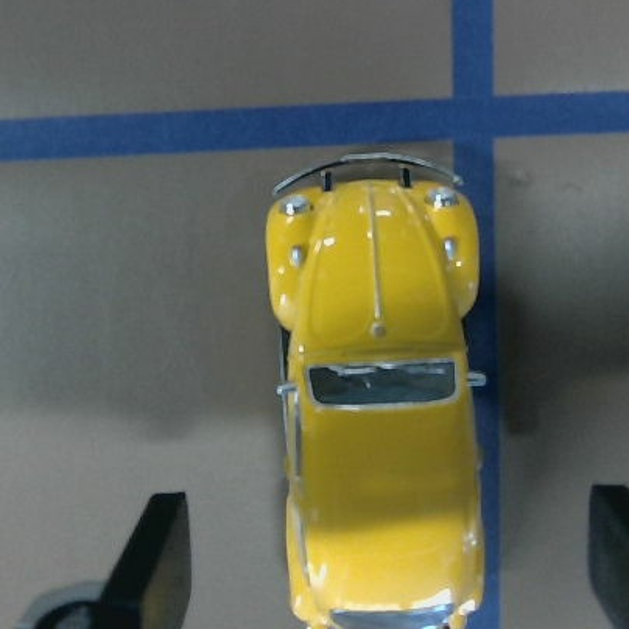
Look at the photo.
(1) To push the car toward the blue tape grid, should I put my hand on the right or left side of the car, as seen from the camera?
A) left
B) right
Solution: A
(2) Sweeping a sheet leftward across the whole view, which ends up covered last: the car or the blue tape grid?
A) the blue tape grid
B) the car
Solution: B
